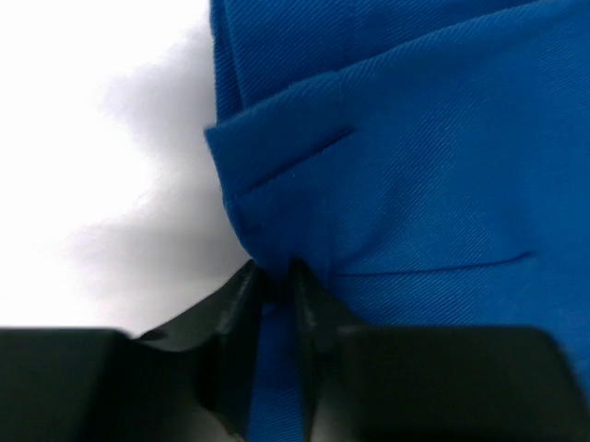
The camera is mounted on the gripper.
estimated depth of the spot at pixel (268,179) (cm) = 11.9
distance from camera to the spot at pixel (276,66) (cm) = 11.7
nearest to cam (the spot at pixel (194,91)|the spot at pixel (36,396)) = spot at pixel (36,396)
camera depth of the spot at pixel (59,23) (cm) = 10.7
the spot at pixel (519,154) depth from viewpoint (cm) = 14.3
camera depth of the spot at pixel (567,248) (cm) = 15.7
